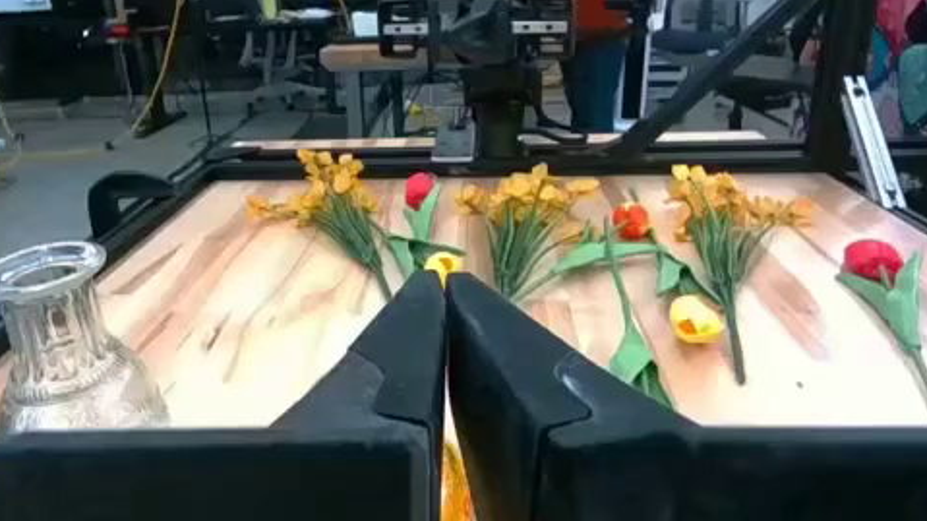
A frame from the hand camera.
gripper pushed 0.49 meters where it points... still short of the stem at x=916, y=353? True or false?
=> false
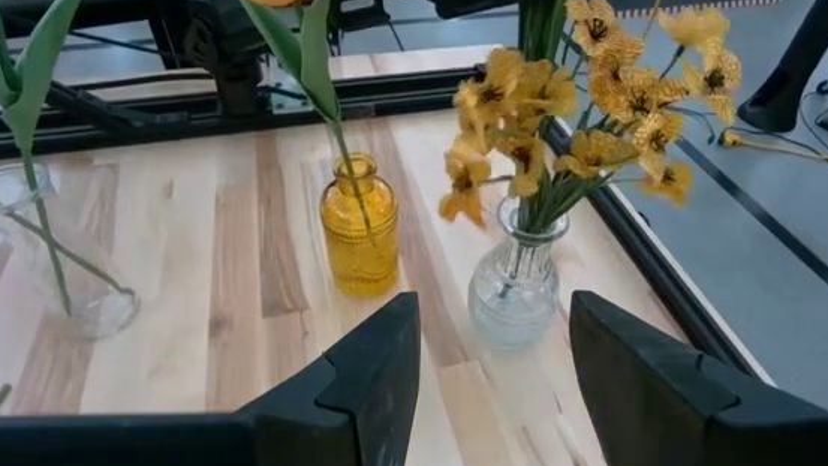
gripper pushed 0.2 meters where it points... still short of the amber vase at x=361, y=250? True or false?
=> true
